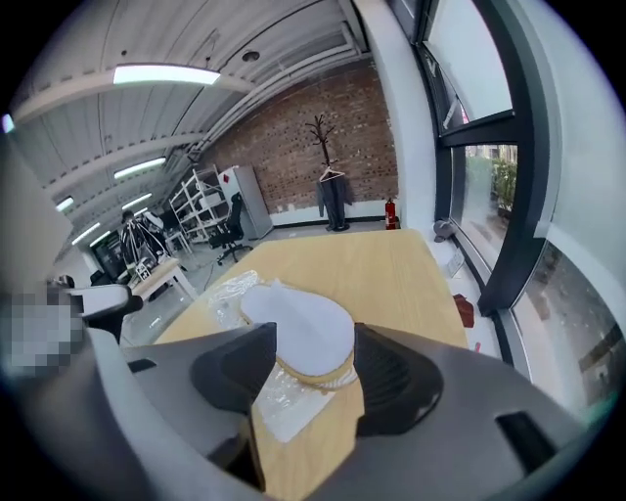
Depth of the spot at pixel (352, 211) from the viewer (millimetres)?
2451 mm.
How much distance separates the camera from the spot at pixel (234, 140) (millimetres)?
2548 mm.
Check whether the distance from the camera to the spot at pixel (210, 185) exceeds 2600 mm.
Yep.
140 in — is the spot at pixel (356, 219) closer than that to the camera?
Yep.
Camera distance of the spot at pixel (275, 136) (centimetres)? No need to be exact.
225 cm.
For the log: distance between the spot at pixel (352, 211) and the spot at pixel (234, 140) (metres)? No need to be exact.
2.99 m.
